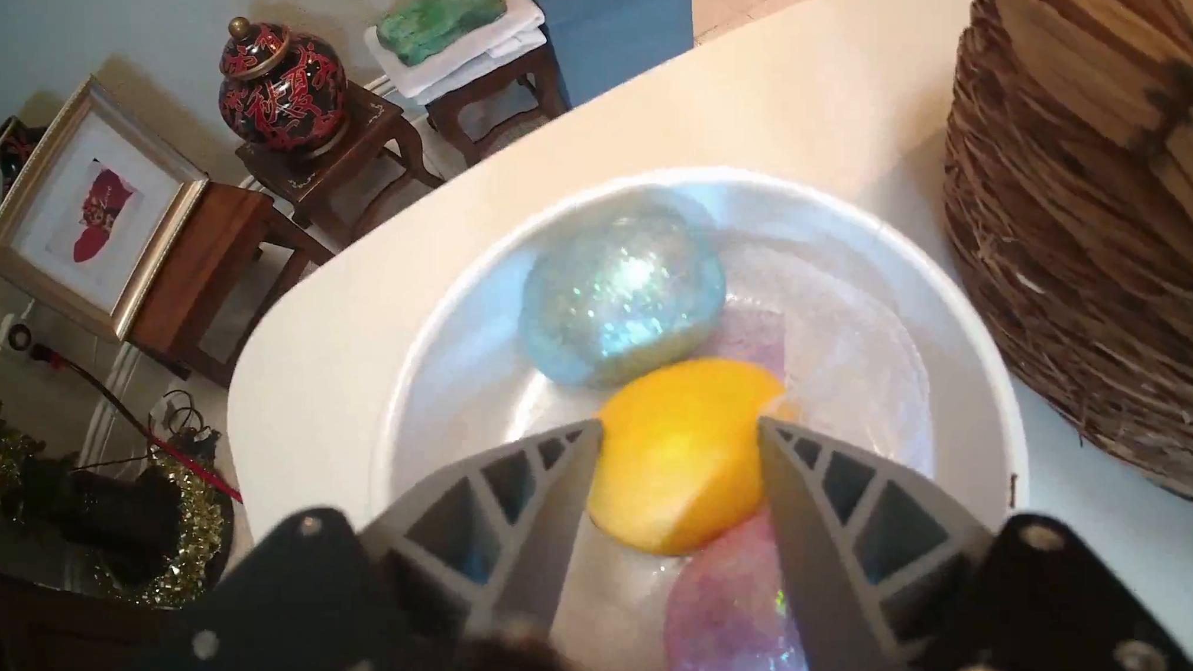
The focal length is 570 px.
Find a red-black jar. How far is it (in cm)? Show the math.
Location: (282, 85)
Opposite edges: (221, 81), (347, 105)
Size in pixels = √((347 - 221)² + (105 - 81)²) = 128 px
Real size ≈ 20.2 cm
Depth = focal length × real size / size in pixels = 570 × 20.2 / 128 = 90.0 cm
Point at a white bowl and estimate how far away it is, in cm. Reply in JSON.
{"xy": [981, 365], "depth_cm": 12.0}
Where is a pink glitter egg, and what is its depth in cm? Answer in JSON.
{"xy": [735, 651], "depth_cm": 10.0}
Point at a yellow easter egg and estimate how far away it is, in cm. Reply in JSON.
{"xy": [683, 460], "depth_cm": 11.4}
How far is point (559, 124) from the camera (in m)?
0.235
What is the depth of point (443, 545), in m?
0.087
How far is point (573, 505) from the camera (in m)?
0.107
